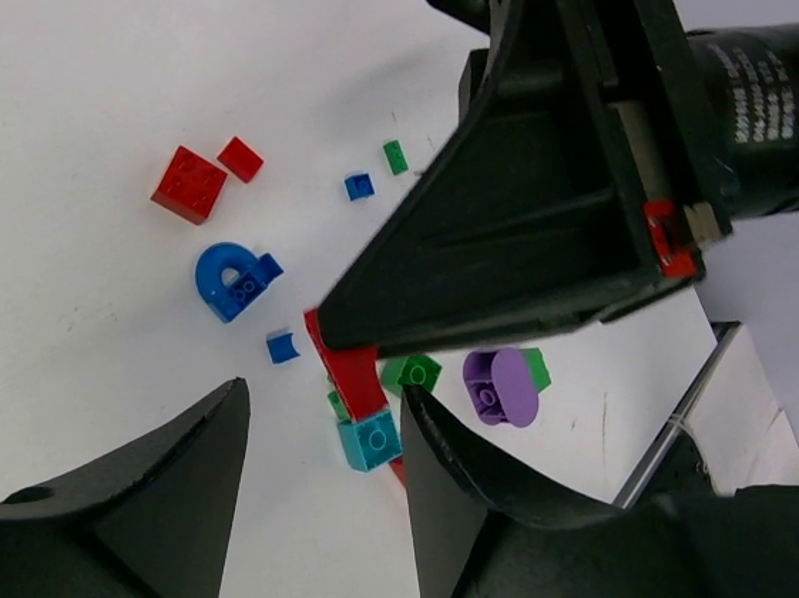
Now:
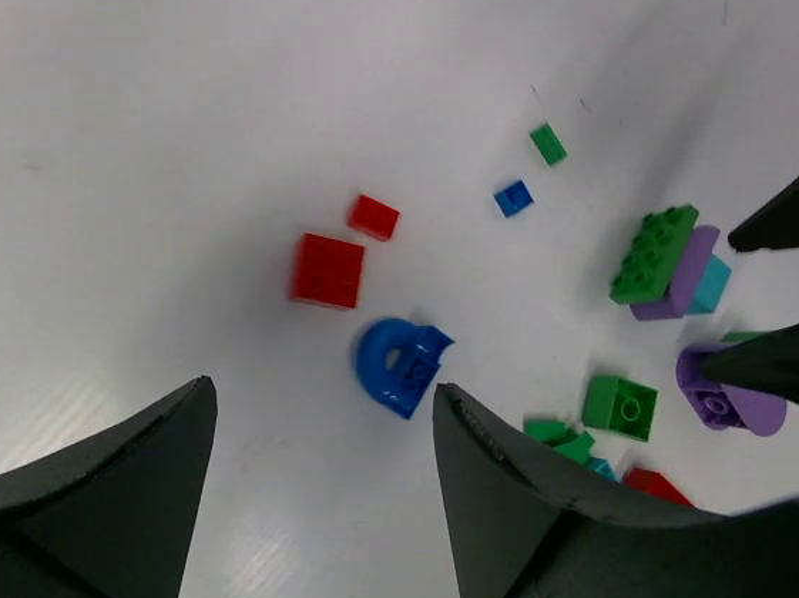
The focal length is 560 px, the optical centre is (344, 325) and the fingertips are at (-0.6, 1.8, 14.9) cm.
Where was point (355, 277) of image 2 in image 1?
[213, 196]
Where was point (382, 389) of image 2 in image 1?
[211, 290]
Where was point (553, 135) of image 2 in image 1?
[400, 151]
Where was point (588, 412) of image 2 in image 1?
[387, 369]
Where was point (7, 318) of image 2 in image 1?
out of view
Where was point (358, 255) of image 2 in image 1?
[220, 179]
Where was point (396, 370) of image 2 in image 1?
[228, 282]
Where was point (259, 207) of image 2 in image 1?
[147, 117]
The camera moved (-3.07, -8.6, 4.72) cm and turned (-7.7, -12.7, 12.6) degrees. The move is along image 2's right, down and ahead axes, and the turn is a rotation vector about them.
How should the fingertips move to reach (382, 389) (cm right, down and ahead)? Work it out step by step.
Match in image 1: (211, 290)
Lens distortion: small
With the camera's turn undone = (211, 290) rotated by (7.7, 12.7, -12.6) degrees = (323, 232)
Disparity in y = 232 - 389 = -157 px
Pixels from centre = 232 - 325 = -93 px
Depth = (focal length * move down - pixels from centre * move ahead) / disparity = (560 * (-8.6) - (-93) * 4.72) / (-157) = (-4816 - (-438.96)) / (-157) = -4377.04 / (-157) = 27.9 cm
Right of the camera = (x - centre x) * depth / focal length = (382 - 344) * 27.9 / 560 = 1.9 cm
Down from the camera = (y - centre y) * depth / focal length = (389 - 325) * 27.9 / 560 = 3.2 cm
Offset = (right, down, depth) - fingertips = (1.9, 3.2, 27.9) - (-0.6, 1.8, 14.9) = (2.5, 1.4, 13.0) cm
If I closed now, would that point be between the fingertips? no
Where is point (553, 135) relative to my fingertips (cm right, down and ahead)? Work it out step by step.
Match in image 1: (400, 151)
Lens distortion: small
With the camera's turn undone = (400, 151) rotated by (7.7, 12.7, -12.6) degrees = (483, 32)
Disparity in y = 32 - 135 = -103 px
Pixels from centre = 32 - 325 = -293 px
Depth = (focal length * move down - pixels from centre * move ahead) / disparity = (560 * (-8.6) - (-293) * 4.72) / (-103) = (-4816 - (-1382.96)) / (-103) = -3433.04 / (-103) = 33.3 cm
Right of the camera ~ 12.6 cm
Down from the camera ~ -11.4 cm
Offset = (right, down, depth) - fingertips = (12.6, -11.4, 33.3) - (-0.6, 1.8, 14.9) = (13.2, -13.2, 18.4) cm
If I closed now, would that point be between the fingertips? no
